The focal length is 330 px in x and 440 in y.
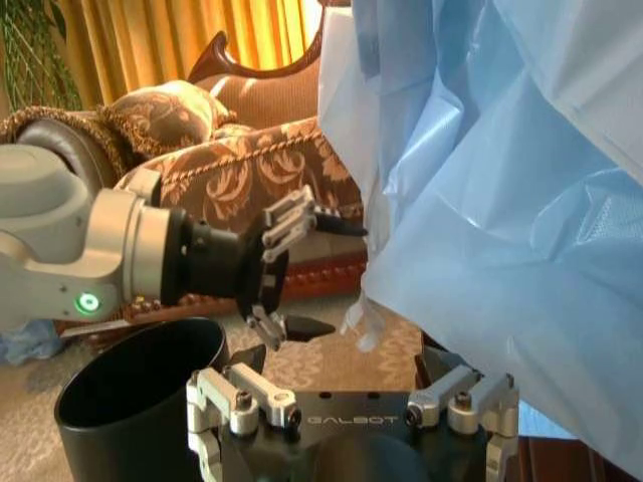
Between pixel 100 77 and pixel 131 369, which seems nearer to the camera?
pixel 131 369

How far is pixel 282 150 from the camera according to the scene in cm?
89.4

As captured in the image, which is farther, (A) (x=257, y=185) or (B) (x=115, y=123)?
(B) (x=115, y=123)

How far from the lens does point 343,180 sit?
880 millimetres

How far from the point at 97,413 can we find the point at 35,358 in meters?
1.023

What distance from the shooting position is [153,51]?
2456 millimetres

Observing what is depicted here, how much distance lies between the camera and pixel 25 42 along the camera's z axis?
169.5cm

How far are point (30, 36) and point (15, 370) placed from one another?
1357 mm

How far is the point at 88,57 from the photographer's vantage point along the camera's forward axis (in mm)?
2440

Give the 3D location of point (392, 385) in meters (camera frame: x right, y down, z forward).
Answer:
(0.157, 0.237, 0.748)

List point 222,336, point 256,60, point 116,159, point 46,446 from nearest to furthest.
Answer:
point 222,336 < point 46,446 < point 116,159 < point 256,60

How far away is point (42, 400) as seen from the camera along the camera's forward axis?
3.155 ft

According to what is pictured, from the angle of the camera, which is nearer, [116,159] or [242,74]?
[116,159]

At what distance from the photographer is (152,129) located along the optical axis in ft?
3.430

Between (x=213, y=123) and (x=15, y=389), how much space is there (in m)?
1.010

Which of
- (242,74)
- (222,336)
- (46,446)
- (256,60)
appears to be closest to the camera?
(222,336)

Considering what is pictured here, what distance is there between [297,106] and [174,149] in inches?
30.92

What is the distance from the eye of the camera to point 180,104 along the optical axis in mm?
1158

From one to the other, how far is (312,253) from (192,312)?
0.420 meters

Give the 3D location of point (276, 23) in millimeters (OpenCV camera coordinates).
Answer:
(-338, -1201, 2324)

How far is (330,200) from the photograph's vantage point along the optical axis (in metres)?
0.888

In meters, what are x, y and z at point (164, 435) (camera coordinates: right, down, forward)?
(-0.185, 0.163, 0.375)

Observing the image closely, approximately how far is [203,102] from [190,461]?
4.110ft
